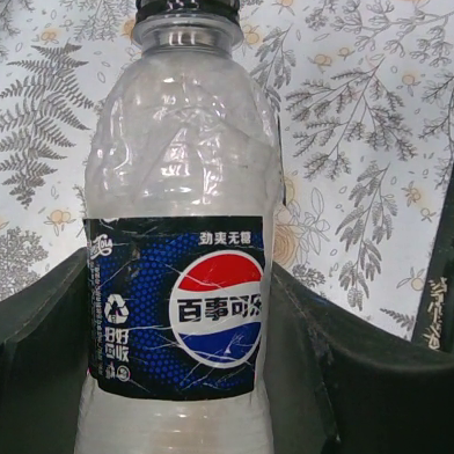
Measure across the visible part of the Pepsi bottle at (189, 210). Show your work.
Physical size ≈ 4.5 cm
Edges: (87, 209), (272, 211)
Size in the image = √((272 − 87)² + (211 − 209)²) = 185 px
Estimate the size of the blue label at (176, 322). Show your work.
Physical size ≈ 3.9 cm
Edges: (174, 218), (179, 400)
Size in the image = √((179 − 174)² + (400 − 218)²) = 182 px
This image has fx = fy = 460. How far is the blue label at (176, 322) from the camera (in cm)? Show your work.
Distance = focal length × physical size / size in the image = 460 × 3.9 / 182 = 9.9 cm
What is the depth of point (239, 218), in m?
0.102
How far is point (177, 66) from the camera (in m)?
0.112
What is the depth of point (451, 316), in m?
0.302
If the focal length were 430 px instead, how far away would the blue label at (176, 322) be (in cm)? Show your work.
Distance = focal length × physical size / size in the image = 430 × 3.9 / 182 = 9.2 cm
